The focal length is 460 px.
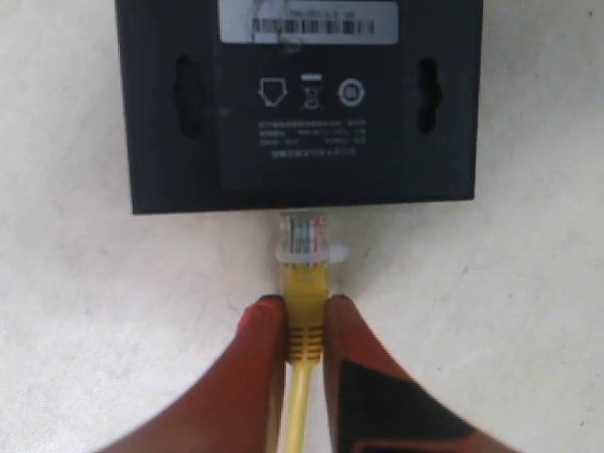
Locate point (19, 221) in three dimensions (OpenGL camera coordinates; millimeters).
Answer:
(-77, -4, -128)

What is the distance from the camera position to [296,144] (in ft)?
0.344

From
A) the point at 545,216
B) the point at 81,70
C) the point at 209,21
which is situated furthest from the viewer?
the point at 545,216

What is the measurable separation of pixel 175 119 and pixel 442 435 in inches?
3.04

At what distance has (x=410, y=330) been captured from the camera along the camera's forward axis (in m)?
0.150

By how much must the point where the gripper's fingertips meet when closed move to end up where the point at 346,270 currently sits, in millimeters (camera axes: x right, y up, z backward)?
(12, 12, -22)

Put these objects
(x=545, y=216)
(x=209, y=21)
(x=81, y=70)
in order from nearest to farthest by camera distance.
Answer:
1. (x=209, y=21)
2. (x=81, y=70)
3. (x=545, y=216)

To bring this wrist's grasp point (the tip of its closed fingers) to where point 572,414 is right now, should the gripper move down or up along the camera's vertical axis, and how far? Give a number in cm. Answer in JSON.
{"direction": "down", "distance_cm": 4.2}

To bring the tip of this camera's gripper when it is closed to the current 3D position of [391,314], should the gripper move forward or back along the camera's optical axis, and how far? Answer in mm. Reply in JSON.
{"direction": "forward", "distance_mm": 28}

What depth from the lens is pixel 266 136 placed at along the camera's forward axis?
0.103 m

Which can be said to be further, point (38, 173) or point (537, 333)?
point (537, 333)

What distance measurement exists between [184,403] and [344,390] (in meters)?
0.027

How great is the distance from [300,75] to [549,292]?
11.3cm

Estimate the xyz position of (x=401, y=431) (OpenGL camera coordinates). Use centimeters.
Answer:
(1.4, -3.1, -6.4)

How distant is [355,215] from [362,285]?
0.074ft

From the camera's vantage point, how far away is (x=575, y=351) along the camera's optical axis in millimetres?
161

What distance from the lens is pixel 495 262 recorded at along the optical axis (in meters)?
0.150

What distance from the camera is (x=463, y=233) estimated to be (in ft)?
0.481

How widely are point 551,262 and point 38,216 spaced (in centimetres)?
15.7

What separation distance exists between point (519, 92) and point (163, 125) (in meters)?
0.106

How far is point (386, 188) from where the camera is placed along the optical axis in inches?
4.34

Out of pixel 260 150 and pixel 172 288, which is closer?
pixel 260 150

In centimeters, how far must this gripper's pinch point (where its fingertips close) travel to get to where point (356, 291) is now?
2.9

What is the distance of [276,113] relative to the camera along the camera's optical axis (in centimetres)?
10.3

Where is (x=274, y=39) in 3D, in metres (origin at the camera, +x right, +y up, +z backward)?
(-0.006, 0.036, -0.100)

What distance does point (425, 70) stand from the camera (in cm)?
10.8

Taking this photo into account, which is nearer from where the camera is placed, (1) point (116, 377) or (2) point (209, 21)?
(2) point (209, 21)
